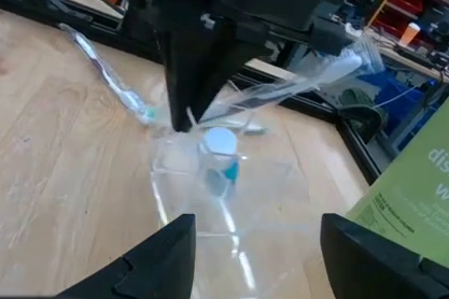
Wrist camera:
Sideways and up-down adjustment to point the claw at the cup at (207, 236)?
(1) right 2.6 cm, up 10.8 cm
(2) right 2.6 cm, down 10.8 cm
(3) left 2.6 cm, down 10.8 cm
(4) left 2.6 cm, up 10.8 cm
3
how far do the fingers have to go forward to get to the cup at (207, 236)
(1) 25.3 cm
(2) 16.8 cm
2
